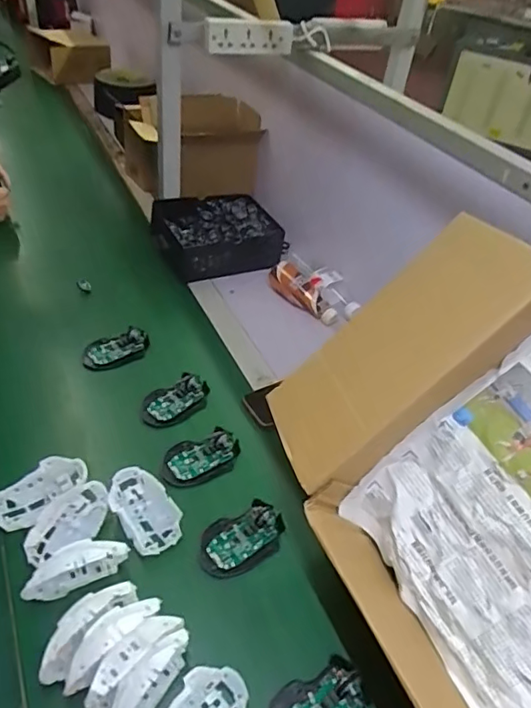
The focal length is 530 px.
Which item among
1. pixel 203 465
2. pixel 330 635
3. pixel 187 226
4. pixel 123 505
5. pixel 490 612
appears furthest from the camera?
pixel 187 226

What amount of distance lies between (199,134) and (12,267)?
0.503 metres

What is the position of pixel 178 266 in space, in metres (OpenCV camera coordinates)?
(-0.176, -0.178, 1.070)

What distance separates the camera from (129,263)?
119.3 cm

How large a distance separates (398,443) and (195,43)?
750mm

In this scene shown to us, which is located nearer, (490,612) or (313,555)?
(490,612)

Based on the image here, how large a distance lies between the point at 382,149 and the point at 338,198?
153 mm

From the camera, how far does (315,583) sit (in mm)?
648

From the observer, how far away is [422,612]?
544 millimetres

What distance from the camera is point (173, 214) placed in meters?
1.156

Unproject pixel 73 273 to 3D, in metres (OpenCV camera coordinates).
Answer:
(-0.431, -0.181, 1.188)

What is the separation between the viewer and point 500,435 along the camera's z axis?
21.81 inches

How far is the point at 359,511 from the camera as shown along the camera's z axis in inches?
24.03

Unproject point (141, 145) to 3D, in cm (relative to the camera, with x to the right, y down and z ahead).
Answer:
(-30.8, -51.5, 130.7)

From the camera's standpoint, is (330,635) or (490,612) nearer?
(490,612)

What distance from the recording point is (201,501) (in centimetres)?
70.6

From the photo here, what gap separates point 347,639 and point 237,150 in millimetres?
1014

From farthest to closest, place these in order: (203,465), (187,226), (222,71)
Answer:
(187,226) > (222,71) > (203,465)

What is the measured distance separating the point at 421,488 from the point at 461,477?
46mm

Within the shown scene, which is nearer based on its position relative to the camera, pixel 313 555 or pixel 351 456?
pixel 351 456

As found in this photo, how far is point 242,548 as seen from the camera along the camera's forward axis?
25.94 inches

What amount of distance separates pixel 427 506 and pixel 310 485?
13.0 centimetres

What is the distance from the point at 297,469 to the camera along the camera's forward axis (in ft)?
1.930
